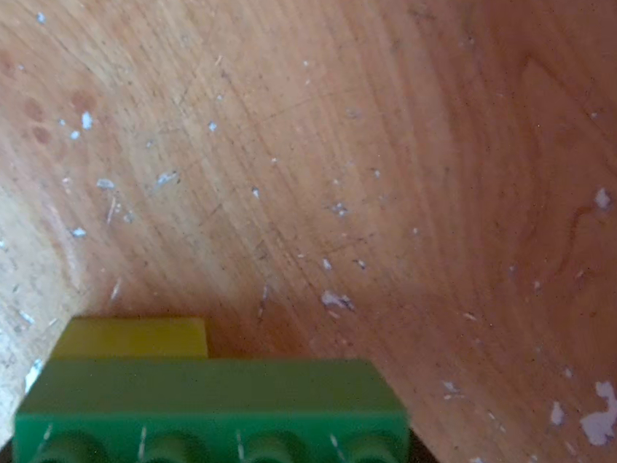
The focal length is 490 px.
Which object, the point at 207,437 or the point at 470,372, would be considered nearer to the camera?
the point at 207,437

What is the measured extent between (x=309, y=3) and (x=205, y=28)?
26mm

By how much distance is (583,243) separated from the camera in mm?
148

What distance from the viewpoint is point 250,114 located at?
0.114 metres

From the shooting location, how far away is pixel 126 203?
10.8 cm

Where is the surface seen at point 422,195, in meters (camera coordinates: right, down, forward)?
(0.027, -0.009, 0.131)

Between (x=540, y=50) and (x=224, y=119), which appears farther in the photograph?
(x=540, y=50)

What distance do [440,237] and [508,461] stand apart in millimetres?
62

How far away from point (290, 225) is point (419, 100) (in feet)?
0.141

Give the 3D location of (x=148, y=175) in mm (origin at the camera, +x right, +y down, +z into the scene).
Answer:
(-37, -12, 109)

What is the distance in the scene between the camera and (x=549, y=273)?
14.6 centimetres

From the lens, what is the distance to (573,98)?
0.456 feet

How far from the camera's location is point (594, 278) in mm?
150

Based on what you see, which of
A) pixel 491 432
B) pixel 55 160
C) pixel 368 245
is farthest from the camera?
pixel 491 432

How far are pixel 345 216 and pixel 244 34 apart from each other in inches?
1.89

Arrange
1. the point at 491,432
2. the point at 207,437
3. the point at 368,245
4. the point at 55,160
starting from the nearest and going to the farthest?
the point at 207,437
the point at 55,160
the point at 368,245
the point at 491,432

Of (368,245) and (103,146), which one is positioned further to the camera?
(368,245)

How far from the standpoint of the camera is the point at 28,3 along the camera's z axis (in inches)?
3.70

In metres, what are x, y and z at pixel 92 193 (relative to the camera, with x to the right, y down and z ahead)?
(-0.050, -0.008, 0.106)

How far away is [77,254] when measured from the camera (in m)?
0.107

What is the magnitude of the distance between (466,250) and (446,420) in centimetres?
4.2

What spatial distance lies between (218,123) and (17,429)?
0.071 metres

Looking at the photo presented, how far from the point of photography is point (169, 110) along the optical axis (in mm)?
108
